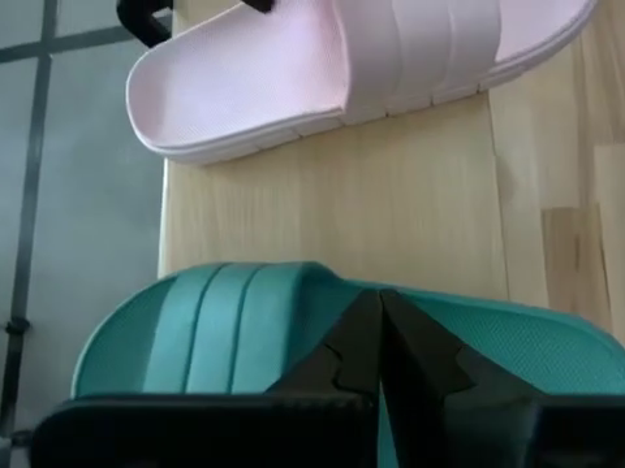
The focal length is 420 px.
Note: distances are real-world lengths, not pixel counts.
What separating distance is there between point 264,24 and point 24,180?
1.866 metres

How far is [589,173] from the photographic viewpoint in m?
0.318

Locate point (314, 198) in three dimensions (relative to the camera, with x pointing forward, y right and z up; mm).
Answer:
(230, 2, 19)

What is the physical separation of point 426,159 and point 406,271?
58 millimetres

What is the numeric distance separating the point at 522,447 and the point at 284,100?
220 millimetres

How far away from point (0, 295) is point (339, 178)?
1.901 meters

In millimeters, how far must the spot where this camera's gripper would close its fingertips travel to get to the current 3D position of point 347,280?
89

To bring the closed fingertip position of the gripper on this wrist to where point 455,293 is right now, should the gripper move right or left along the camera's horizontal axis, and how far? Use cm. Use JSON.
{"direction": "right", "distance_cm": 4.9}

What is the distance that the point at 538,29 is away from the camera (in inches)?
6.89

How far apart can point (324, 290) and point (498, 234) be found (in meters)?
0.087

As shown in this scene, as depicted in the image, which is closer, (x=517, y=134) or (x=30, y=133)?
(x=517, y=134)

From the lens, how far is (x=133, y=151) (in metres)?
1.589

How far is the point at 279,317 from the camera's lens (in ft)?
0.548

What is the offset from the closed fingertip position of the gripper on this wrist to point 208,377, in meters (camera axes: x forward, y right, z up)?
(0.066, -0.061, -0.038)

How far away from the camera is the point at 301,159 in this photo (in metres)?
0.237

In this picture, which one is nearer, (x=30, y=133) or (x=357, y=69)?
(x=357, y=69)

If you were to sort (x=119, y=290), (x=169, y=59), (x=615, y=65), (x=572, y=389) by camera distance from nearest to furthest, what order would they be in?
(x=572, y=389), (x=169, y=59), (x=615, y=65), (x=119, y=290)

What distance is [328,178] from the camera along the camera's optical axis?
229 mm

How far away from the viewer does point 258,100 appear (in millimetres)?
239

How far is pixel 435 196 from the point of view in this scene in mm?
208

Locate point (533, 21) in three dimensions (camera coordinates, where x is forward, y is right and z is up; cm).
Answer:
(17.6, 9.7, 9.3)

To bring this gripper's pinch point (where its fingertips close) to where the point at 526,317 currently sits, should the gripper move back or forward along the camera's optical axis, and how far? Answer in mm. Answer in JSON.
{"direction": "forward", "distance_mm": 56}

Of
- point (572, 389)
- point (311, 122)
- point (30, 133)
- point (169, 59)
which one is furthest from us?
point (30, 133)

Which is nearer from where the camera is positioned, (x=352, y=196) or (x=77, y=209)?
(x=352, y=196)

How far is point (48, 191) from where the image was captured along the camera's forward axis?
1.693 meters

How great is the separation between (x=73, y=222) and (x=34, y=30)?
900 mm

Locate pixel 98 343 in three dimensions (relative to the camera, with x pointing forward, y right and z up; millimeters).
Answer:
(227, -111, -57)
